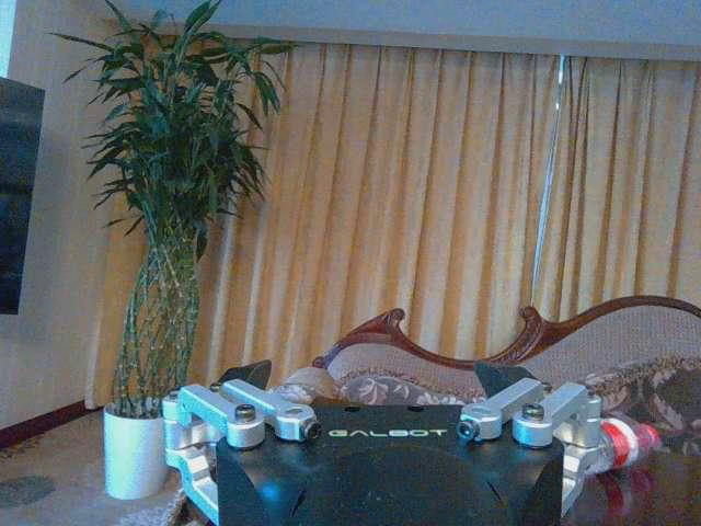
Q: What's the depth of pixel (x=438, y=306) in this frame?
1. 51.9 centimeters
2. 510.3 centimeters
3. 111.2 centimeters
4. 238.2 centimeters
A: 4
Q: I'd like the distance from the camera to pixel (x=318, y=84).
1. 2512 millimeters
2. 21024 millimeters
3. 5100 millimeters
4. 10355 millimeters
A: 1
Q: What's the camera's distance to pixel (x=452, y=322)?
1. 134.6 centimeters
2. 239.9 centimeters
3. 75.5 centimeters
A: 2
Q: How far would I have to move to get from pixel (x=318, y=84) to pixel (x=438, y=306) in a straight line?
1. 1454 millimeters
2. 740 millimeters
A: 1
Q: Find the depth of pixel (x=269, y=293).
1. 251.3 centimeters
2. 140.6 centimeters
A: 1
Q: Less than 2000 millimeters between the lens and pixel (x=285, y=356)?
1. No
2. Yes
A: 1
